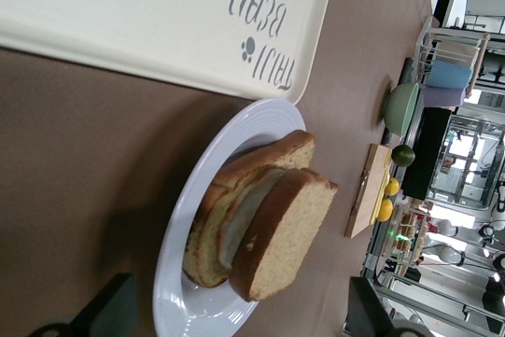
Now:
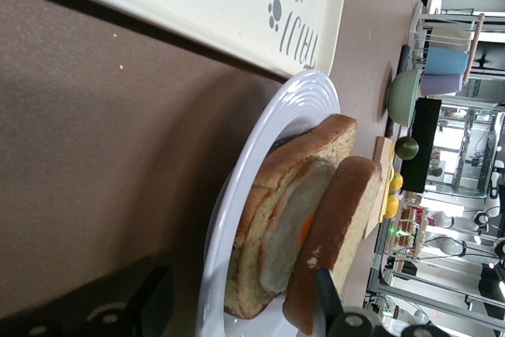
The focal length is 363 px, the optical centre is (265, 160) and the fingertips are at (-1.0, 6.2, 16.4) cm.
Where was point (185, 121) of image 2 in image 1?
[163, 134]
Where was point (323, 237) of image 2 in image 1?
[260, 228]
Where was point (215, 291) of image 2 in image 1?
[173, 260]
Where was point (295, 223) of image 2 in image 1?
[249, 216]
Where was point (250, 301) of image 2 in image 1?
[209, 273]
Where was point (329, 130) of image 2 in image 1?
[288, 143]
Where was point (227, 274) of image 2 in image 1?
[185, 249]
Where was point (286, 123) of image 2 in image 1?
[245, 138]
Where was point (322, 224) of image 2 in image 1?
[260, 219]
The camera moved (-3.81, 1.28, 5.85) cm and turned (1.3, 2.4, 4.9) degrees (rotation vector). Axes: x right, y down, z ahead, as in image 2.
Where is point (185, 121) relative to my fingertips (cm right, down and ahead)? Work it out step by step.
In image 1: (163, 134)
Lens distortion: small
With the camera's turn undone = (163, 134) rotated by (-1.3, -2.4, -4.9) degrees = (145, 152)
Shift in x = 145 - 185 = -40 px
Pixels from centre = 145 - 265 = -120 px
Depth = (focal length * move right - pixels from centre * move ahead) / shift = (363 * (-3.81) - (-120) * 5.85) / (-40) = (-1383.03 - (-702)) / (-40) = -681.03 / (-40) = 17.0 cm
Right of the camera = (x - centre x) * depth / focal length = (185 - 265) * 17.0 / 363 = -3.7 cm
Down from the camera = (y - centre y) * depth / focal length = (121 - 160) * 17.0 / 363 = -1.8 cm
Offset = (right, down, depth) - fingertips = (-3.7, -1.8, 17.0) - (-1.0, 6.2, 16.4) = (-2.7, -8.0, 0.6) cm
Would closing now pinch that exact spot? no
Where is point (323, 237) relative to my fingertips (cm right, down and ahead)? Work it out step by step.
In image 1: (260, 228)
Lens distortion: small
With the camera's turn undone = (260, 228) rotated by (-1.3, -2.4, -4.9) degrees = (251, 237)
Shift in x = 251 - 323 = -72 px
Pixels from centre = 251 - 265 = -14 px
Depth = (focal length * move right - pixels from centre * move ahead) / shift = (363 * (-3.81) - (-14) * 5.85) / (-72) = (-1383.03 - (-81.9)) / (-72) = -1301.13 / (-72) = 18.1 cm
Right of the camera = (x - centre x) * depth / focal length = (323 - 265) * 18.1 / 363 = 2.9 cm
Down from the camera = (y - centre y) * depth / focal length = (237 - 160) * 18.1 / 363 = 3.8 cm
Offset = (right, down, depth) - fingertips = (2.9, 3.8, 18.1) - (-1.0, 6.2, 16.4) = (3.9, -2.4, 1.7) cm
Would closing now pinch that exact spot? no
